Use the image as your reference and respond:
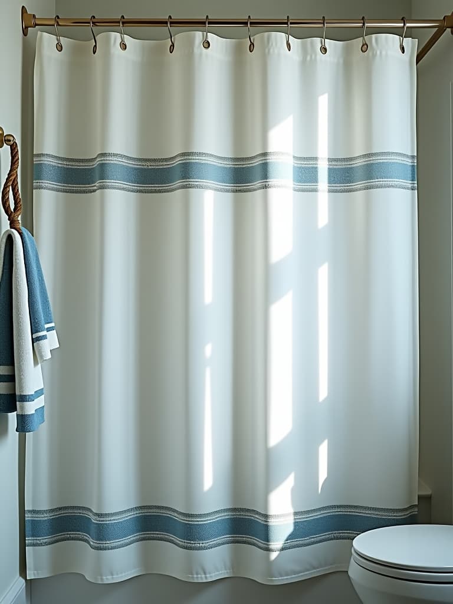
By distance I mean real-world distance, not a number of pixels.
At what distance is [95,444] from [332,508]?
2.78ft

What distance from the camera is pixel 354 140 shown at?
6.72 ft

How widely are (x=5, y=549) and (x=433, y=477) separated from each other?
1506mm

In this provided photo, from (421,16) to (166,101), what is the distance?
1.08 meters

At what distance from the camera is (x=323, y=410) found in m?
2.03

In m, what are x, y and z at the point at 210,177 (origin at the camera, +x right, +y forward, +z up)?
(-0.05, 1.99, 0.42)

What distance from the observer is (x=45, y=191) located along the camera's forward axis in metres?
2.00

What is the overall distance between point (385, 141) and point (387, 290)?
20.0 inches

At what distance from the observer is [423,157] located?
227cm

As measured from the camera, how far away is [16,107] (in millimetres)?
1951

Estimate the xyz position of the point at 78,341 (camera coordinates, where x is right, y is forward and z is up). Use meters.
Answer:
(-0.51, 2.03, -0.13)

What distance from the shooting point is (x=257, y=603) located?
6.92ft

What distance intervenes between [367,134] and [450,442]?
1105 mm

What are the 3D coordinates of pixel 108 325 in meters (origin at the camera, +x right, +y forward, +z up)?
(-0.39, 1.97, -0.08)

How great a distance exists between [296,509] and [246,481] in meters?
0.19

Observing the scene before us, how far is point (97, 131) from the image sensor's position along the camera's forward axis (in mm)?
2014

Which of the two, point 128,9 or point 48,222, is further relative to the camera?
point 128,9

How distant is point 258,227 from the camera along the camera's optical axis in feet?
6.61

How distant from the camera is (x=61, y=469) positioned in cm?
202

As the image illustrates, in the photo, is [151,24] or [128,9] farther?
[128,9]
